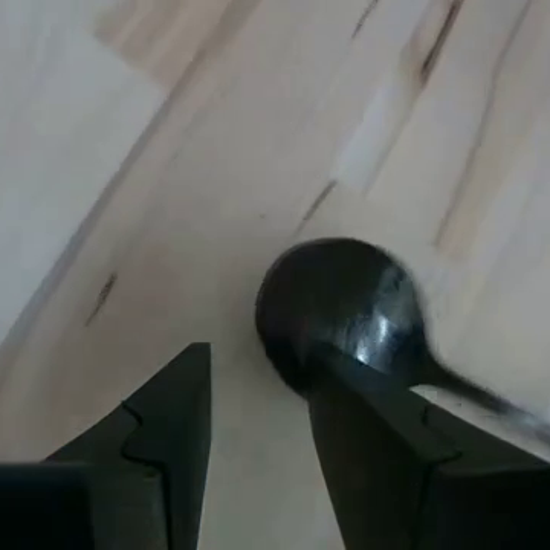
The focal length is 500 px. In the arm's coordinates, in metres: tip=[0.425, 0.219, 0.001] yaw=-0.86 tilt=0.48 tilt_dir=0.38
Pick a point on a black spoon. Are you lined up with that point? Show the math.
Black spoon: pixel (339, 306)
Where the gripper would land: (257, 363)
Gap right in the picture ≈ 0.016 m
Gap up in the picture ≈ 0.013 m
Picture right, in the arm's axes = (cos(yaw), sin(yaw)) = (cos(-0.86), sin(-0.86)) = (0.652, -0.758)
Picture up, in the arm's axes = (-sin(yaw), cos(yaw)) = (0.758, 0.652)
Move = gap right × picture right + gap up × picture up = 0.016 × (0.652, -0.758) + 0.013 × (0.758, 0.652) = (0.020, -0.004) m
Goal = tip + move = (0.425, 0.219) + (0.020, -0.004) = (0.445, 0.215) m
Length of the move = √(0.020² + (-0.004)²) = 0.02040 m
Lined up (within 0.02 m)? 0.02040 ≥ 0.02, so no
